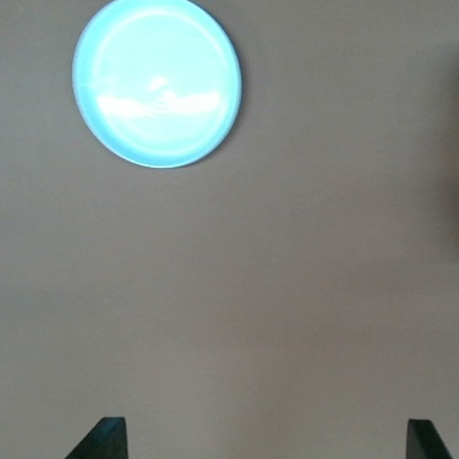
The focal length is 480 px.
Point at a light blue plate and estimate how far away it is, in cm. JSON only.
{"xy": [154, 65], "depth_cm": 53.2}
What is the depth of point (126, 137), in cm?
55.2
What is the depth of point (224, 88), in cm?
53.6
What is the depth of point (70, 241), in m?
0.594
